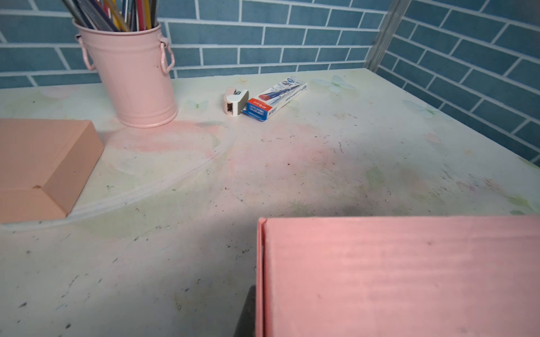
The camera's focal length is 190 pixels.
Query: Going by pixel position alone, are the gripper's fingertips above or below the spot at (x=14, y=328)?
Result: Above.
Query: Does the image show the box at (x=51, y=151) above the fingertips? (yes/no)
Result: Yes.
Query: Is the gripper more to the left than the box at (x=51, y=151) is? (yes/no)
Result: No.
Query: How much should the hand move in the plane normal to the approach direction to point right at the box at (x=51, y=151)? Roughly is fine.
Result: 0.21 m left, 0.03 m up.
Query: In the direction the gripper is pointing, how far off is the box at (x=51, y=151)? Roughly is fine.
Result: Around 0.13 m.
